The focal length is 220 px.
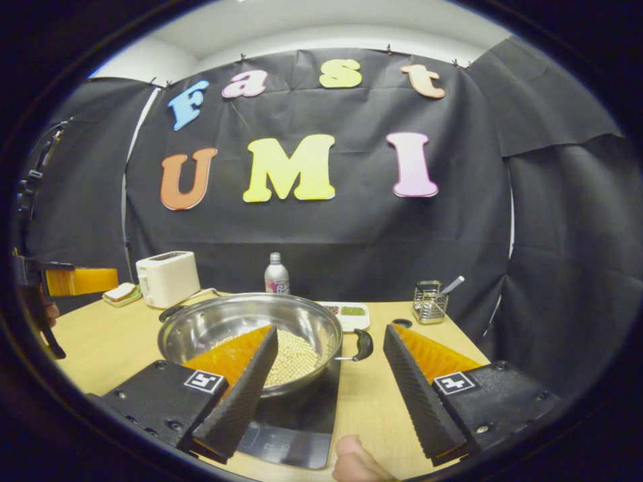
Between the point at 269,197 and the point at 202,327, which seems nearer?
the point at 202,327

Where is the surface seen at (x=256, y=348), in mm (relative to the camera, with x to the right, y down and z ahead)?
(-40, 72, 109)

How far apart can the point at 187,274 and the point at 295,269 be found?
40.6 cm

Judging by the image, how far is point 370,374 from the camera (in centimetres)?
29.2

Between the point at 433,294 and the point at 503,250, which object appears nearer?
the point at 433,294

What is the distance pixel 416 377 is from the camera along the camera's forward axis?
7.2 centimetres

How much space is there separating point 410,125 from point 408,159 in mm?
186

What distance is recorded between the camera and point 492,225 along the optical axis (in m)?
0.637

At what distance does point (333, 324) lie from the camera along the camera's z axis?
29.1 cm

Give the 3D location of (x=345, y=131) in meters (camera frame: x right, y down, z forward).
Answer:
(0.088, -0.488, 0.738)

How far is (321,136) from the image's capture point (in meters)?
0.758

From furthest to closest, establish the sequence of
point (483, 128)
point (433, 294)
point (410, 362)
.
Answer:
point (483, 128) → point (433, 294) → point (410, 362)

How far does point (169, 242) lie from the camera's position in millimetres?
795

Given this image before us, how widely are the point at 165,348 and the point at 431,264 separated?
0.802m

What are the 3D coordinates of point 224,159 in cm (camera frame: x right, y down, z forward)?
(-41.3, -39.2, 78.5)

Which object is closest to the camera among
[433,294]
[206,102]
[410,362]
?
[410,362]

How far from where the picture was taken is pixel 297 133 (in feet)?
2.523

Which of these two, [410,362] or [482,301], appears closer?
[410,362]

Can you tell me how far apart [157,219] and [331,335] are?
955mm

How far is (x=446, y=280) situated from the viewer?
698 mm

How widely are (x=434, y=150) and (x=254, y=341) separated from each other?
857 millimetres

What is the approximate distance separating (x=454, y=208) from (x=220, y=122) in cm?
106.6

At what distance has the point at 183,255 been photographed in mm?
629
